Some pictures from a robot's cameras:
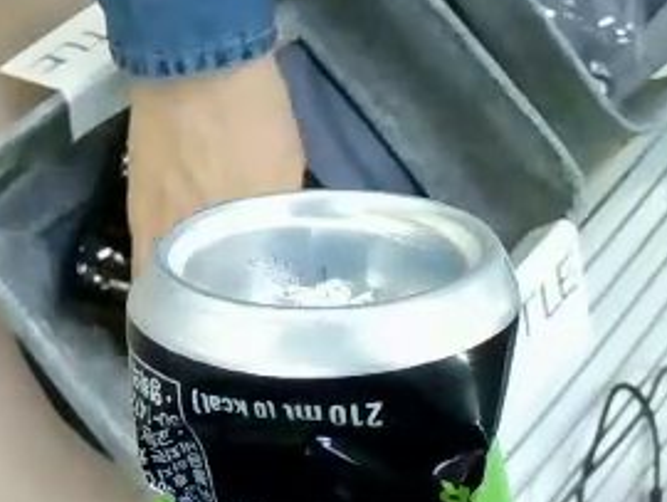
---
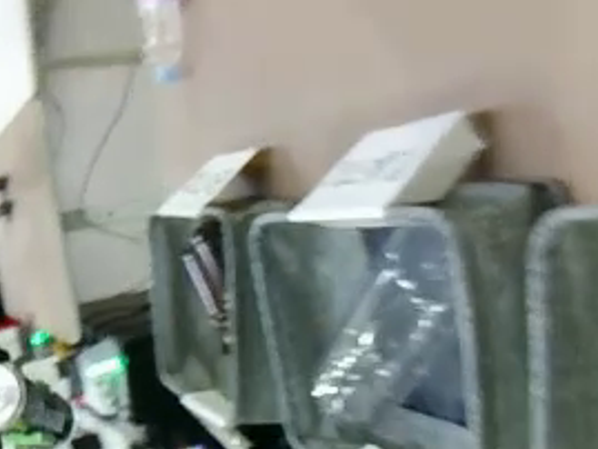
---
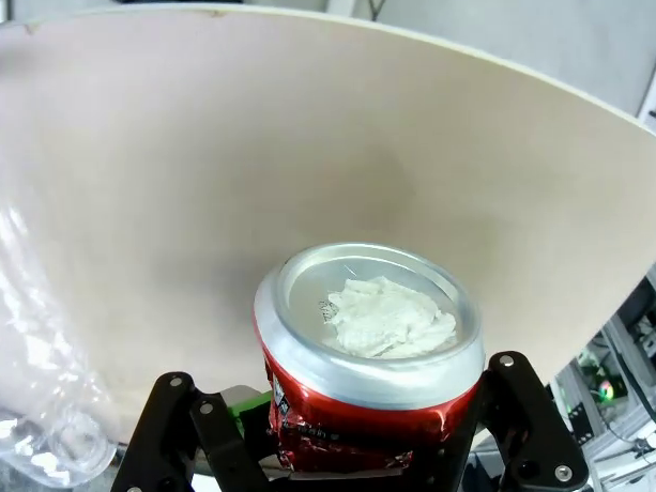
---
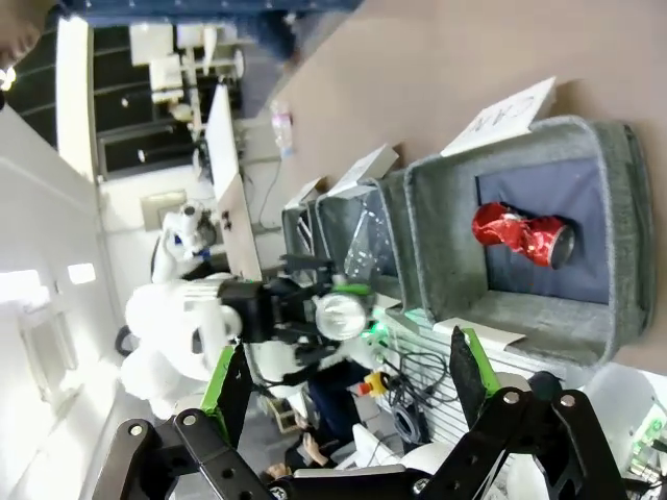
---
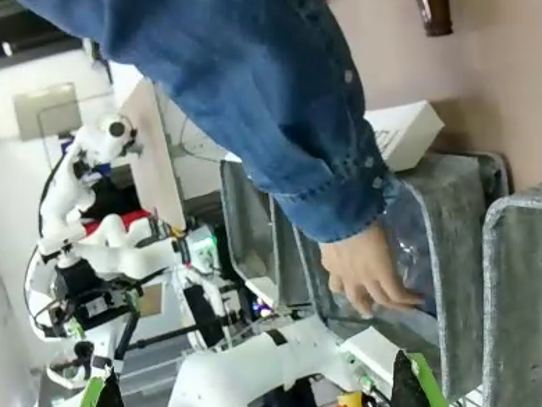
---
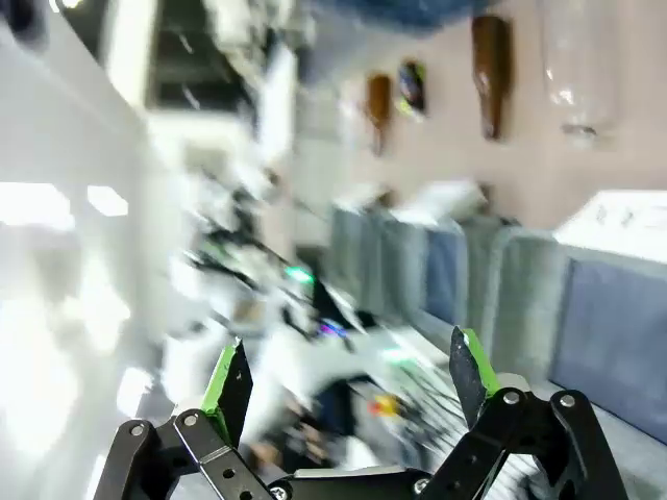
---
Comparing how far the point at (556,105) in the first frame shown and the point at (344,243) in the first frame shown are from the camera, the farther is the point at (556,105) in the first frame shown.
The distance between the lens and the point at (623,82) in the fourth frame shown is 262 mm.
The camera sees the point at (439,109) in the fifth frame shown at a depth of 480 mm.
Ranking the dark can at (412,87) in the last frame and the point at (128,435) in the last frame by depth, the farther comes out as the dark can at (412,87) in the last frame.
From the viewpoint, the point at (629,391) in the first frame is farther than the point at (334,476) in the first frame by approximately 686 mm.
